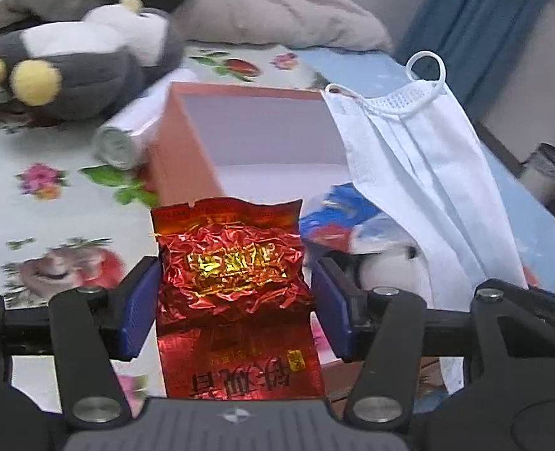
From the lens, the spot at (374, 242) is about 44.0 centimeters away.
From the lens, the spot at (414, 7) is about 236.9 centimeters away.
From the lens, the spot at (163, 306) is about 14.4 centimeters away.
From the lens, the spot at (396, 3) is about 227.6 centimeters away.
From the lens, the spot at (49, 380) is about 33.4 centimeters away.
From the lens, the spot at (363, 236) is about 43.8 centimeters away.
